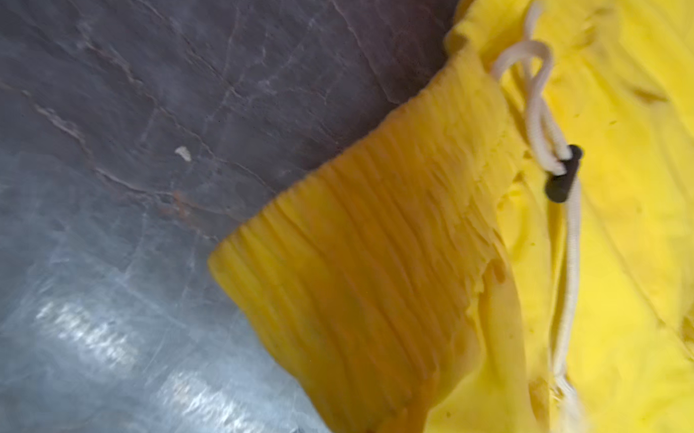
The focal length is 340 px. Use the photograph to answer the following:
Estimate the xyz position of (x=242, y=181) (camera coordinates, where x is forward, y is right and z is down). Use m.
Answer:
(0.148, -0.042, -0.013)

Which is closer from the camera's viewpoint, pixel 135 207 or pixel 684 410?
pixel 135 207

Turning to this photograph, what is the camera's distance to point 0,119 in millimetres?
128

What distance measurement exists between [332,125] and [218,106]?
46 millimetres

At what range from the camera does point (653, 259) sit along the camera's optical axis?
7.92 inches

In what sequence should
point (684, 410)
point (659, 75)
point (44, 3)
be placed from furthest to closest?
point (684, 410) → point (659, 75) → point (44, 3)

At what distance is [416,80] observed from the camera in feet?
0.541

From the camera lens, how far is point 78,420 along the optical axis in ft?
0.450

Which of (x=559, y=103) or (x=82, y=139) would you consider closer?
(x=82, y=139)

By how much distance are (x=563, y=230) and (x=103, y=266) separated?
0.209 m

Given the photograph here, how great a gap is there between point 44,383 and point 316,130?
13.5 cm

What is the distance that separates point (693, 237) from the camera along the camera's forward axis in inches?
8.46

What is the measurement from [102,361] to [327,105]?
0.130 meters

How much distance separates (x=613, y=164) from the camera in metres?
0.188

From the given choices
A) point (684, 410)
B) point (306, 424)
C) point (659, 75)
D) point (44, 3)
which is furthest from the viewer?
point (684, 410)

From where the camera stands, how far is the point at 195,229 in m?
0.144

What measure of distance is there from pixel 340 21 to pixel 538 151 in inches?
4.20

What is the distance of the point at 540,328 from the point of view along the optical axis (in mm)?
168

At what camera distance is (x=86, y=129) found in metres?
0.134

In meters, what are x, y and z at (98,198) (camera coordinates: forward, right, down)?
(0.136, -0.088, -0.005)

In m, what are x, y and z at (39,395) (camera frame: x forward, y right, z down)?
(0.134, -0.111, 0.062)

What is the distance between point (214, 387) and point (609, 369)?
23.2 cm

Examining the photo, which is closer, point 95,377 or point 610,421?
point 95,377
